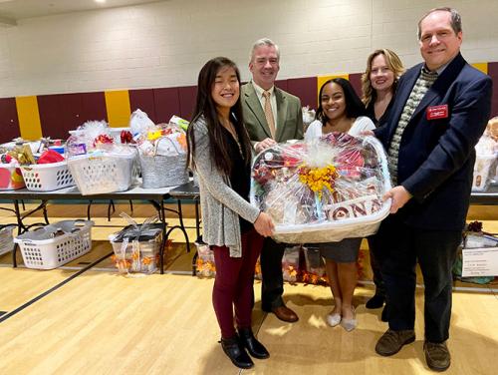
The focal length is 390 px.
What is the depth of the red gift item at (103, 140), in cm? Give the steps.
Edge pixels: (94, 141), (113, 138)
Real size ~ 15.5 cm
Apparent size = sqrt((113 - 94)**2 + (141 - 138)**2) = 19 px
Depth = focal length * real size / apparent size = 390 * 15.5 / 19 = 318.2 cm
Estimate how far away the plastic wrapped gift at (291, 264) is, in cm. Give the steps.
Edge pixels: (293, 246), (290, 283)
Real size ~ 27.3 cm
Apparent size = sqrt((293 - 290)**2 + (283 - 246)**2) = 37 px
Depth = focal length * real size / apparent size = 390 * 27.3 / 37 = 287.8 cm
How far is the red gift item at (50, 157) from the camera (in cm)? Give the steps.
Edge pixels: (37, 160), (64, 158)
Real size ~ 23.3 cm
Apparent size = sqrt((64 - 37)**2 + (160 - 158)**2) = 27 px
Depth = focal length * real size / apparent size = 390 * 23.3 / 27 = 336.6 cm
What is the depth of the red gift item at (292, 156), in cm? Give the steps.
Edge pixels: (293, 143), (293, 167)
Real size ~ 11.0 cm
Apparent size = 167 - 143 = 24 px
Depth = focal length * real size / apparent size = 390 * 11.0 / 24 = 178.8 cm
